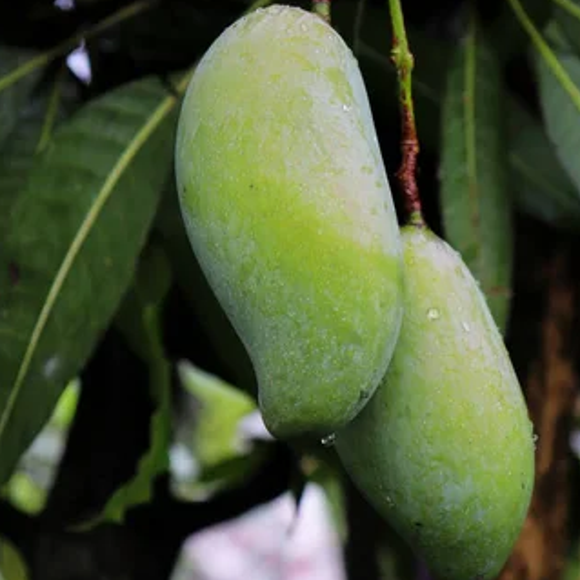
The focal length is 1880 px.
The smaller green mango at (444, 426) lies at roughly 56.1 centimeters from the camera.
Of the green mango at (291, 217) and pixel (495, 11), the lower depth value goes to the green mango at (291, 217).
The real-world distance between pixel (30, 302) and the smaller green mango at (444, 426) is approximately 19.7 centimeters.
